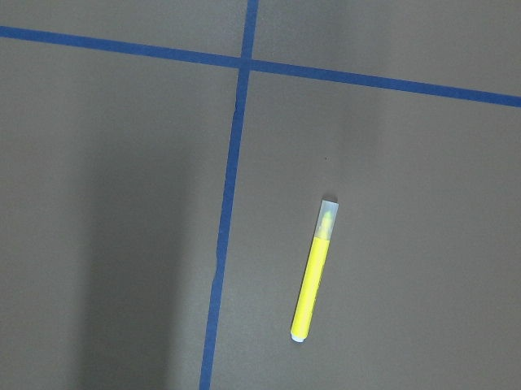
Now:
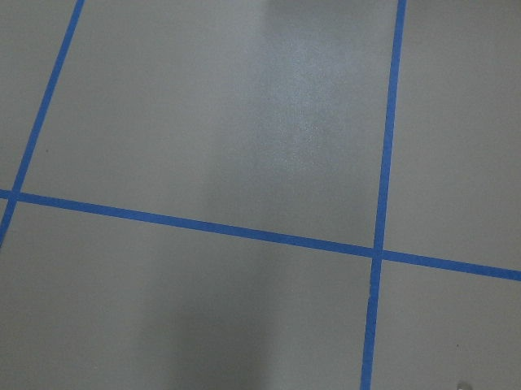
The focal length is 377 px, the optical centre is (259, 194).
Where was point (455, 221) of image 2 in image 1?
[334, 25]
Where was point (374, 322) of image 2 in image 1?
[239, 138]
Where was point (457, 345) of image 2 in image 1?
[324, 158]
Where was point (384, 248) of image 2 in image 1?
[252, 57]
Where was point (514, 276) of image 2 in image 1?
[392, 85]
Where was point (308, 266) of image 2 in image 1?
[167, 79]
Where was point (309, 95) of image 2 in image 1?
out of view
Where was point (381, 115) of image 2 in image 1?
out of view
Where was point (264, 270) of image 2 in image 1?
[117, 85]
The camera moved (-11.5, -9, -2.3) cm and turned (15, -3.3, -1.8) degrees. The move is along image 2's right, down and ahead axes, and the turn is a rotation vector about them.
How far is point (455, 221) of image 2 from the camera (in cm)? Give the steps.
Same point in image 1: (334, 25)
Lens distortion: small
With the camera's turn undone = (334, 25) rotated by (-15, 3.3, 1.8) degrees = (354, 134)
Parallax in x = 354 - 455 = -101 px
Pixels from centre = 354 - 259 = 95 px
Depth = (focal length · move right - pixels from centre · move ahead) / parallax = (377 · (-11.5) - 95 · (-2.3)) / (-101) = (-4335.5 - (-218.5)) / (-101) = -4117 / (-101) = 40.8 cm
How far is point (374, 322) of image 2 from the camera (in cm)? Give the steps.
Same point in image 1: (239, 138)
Lens distortion: small
With the camera's turn undone = (239, 138) rotated by (-15, 3.3, 1.8) degrees = (261, 237)
Parallax in x = 261 - 374 = -113 px
Pixels from centre = 261 - 259 = 2 px
Depth = (focal length · move right - pixels from centre · move ahead) / parallax = (377 · (-11.5) - 2 · (-2.3)) / (-113) = (-4335.5 - (-4.6)) / (-113) = -4330.9 / (-113) = 38.3 cm
